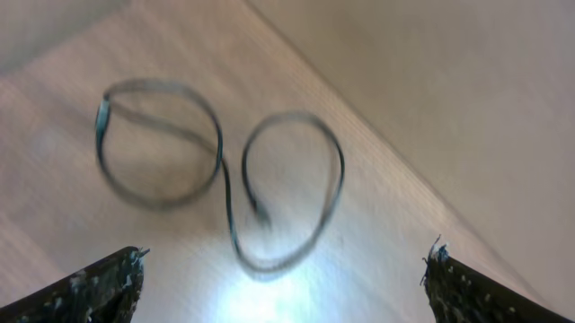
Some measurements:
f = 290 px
What's the depth of the point at (556,40) in this frame, in m?
0.209 metres
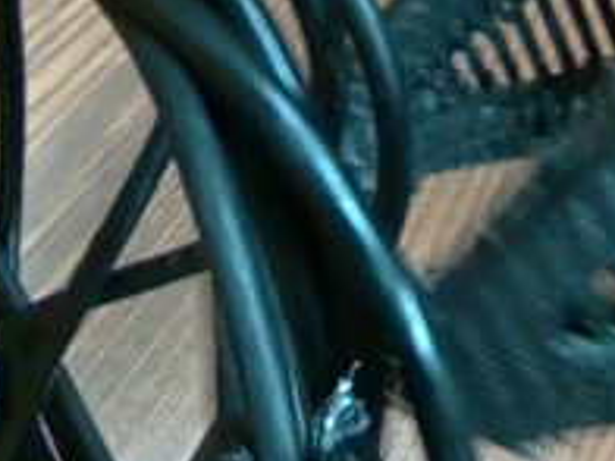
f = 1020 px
What's the depth of the point at (312,1) in this frame, in m?
0.096 metres
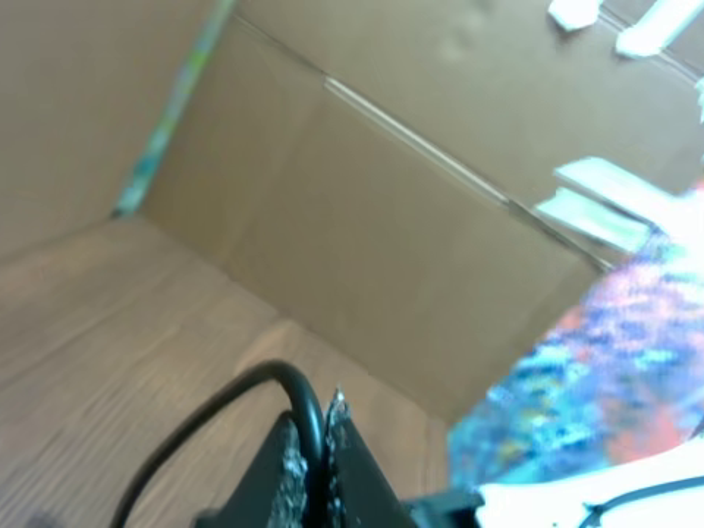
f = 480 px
What's the depth of the point at (211,424) in this frame, in m?
0.656 metres
